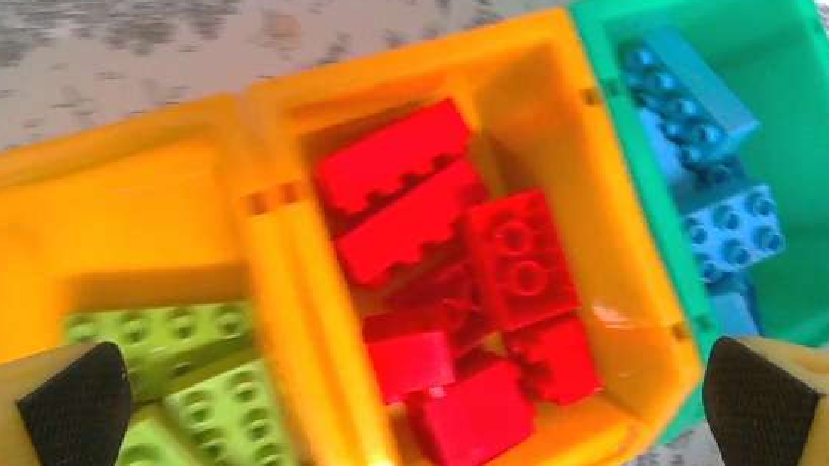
**Question:** will need to grip the blue lego @ (706,119), how wide is it
Answer in centimetres. Leave out the unit.
**Answer:** 3.0

**Question:** the lime green lego @ (162,341) or the blue lego @ (706,119) nearer to camera
**Answer:** lime green lego

**Question:** The blue lego @ (706,119) length in centimetres? Leave out the unit.
**Answer:** 6.7

**Question:** Distance, the orange-yellow bin @ (179,203) to the blue lego @ (706,119) in centimetres? Leave out the unit.
**Answer:** 22.8

